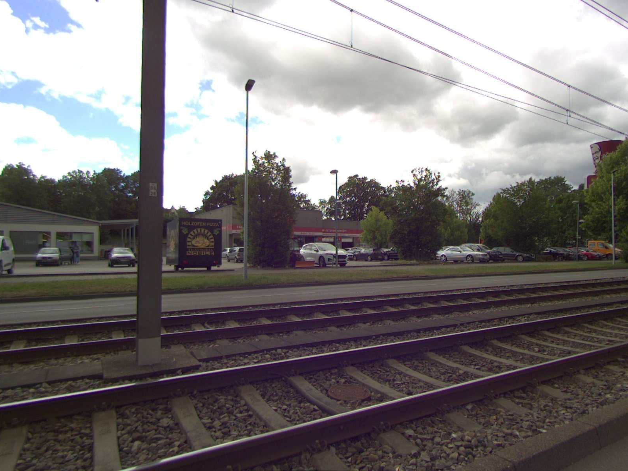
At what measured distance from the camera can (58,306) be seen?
947 centimetres

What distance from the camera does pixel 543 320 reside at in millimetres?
6910

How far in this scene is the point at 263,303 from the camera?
28.5ft

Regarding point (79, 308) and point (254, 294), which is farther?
point (254, 294)

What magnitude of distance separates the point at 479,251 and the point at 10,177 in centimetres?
8672

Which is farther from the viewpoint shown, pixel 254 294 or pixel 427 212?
pixel 427 212

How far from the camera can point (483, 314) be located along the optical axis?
7.38 m

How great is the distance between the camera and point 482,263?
27086 mm

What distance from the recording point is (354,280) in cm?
1778

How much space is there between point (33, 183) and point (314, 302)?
91.1 metres

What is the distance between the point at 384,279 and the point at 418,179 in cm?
1629

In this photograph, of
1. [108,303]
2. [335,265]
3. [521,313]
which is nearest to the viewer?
[521,313]

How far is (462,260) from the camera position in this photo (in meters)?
30.8

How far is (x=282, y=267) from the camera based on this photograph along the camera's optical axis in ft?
69.9

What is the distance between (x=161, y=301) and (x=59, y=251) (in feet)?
97.1

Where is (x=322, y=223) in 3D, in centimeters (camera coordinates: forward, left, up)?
(7301, -163, 224)

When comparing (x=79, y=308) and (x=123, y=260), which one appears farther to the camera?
(x=123, y=260)

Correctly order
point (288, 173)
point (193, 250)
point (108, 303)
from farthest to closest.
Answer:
1. point (288, 173)
2. point (193, 250)
3. point (108, 303)

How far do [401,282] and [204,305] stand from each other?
29.3ft

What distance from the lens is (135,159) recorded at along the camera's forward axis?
4.65 meters

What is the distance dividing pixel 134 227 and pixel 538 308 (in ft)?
26.1

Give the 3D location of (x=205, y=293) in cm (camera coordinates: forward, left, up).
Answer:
(1257, 352, -181)

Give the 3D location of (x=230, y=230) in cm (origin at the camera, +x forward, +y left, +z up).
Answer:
(6208, 1333, 78)
